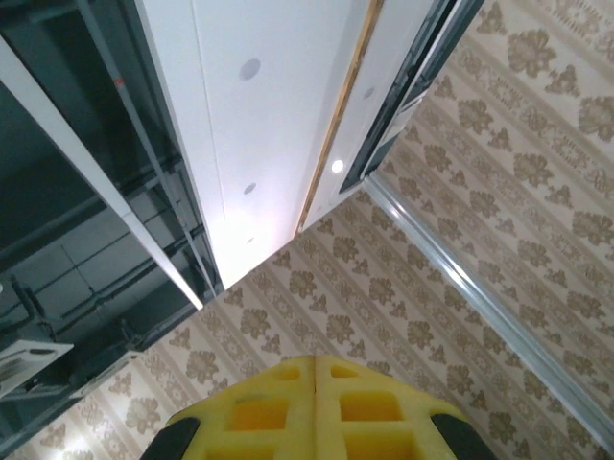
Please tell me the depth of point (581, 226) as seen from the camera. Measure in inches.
Close to 24.6 in.
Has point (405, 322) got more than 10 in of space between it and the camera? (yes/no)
Yes.
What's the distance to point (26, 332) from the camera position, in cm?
It's about 304.7 cm away.
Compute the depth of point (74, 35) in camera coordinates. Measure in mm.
The camera is 1826 mm from point (74, 35).
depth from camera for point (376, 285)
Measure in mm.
Roughly 917 mm.
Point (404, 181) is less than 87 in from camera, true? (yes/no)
Yes.
